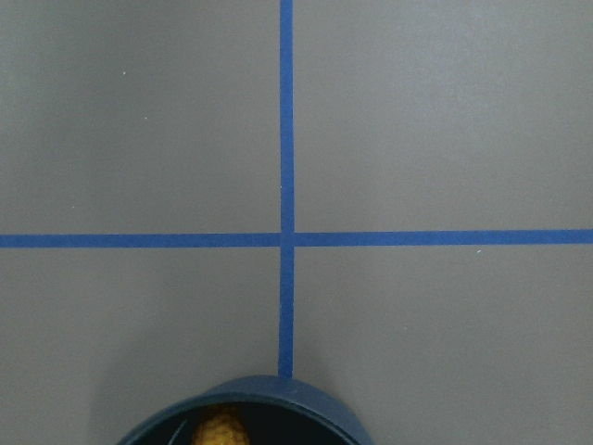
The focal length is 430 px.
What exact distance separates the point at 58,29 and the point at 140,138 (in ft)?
0.411

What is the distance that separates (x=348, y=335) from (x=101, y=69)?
0.283m

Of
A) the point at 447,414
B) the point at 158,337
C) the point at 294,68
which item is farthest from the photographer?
the point at 294,68

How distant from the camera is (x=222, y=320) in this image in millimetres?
303

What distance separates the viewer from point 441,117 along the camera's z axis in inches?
12.34

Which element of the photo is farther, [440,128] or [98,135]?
[98,135]

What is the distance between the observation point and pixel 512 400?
0.278 metres

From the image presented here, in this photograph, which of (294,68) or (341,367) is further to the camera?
(294,68)

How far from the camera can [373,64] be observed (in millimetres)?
325

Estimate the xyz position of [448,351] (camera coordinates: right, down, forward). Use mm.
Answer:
(102, 88, 287)

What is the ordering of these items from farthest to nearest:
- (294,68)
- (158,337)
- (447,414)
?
1. (294,68)
2. (158,337)
3. (447,414)

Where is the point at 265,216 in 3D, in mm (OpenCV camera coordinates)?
(-23, -3, 312)

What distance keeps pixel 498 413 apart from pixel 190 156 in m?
0.279

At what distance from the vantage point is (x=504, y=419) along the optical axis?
277 mm

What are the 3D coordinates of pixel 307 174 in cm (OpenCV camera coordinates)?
(0.8, -3.4, 31.5)

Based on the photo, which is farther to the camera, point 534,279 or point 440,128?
point 440,128

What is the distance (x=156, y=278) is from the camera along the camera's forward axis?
31.2 centimetres

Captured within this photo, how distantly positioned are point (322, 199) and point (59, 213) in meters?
0.201

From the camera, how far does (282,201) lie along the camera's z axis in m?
0.313

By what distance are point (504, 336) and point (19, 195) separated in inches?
14.58

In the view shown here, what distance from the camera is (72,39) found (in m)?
0.351

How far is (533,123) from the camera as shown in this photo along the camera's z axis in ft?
1.007
